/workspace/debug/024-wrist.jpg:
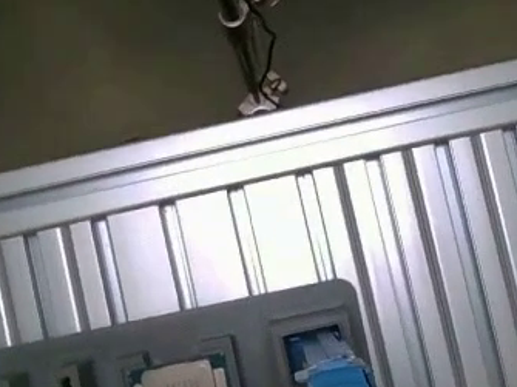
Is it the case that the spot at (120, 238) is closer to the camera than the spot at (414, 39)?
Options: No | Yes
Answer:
Yes
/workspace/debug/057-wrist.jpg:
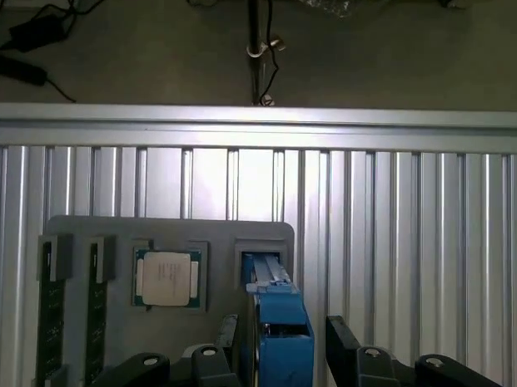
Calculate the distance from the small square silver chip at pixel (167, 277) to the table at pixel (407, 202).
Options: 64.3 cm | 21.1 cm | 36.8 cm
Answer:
21.1 cm
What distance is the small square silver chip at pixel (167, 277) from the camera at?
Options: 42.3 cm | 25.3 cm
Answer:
25.3 cm
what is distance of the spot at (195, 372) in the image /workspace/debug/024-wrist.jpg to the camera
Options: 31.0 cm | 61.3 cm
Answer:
31.0 cm
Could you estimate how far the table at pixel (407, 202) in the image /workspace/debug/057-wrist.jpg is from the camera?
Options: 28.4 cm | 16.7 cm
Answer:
28.4 cm
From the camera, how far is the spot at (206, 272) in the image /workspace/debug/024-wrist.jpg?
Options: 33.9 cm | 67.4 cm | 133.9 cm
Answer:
33.9 cm
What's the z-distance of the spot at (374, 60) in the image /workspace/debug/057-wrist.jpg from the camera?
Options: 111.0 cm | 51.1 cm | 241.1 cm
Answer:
111.0 cm
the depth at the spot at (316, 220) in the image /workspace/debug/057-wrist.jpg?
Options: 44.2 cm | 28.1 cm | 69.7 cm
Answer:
28.1 cm
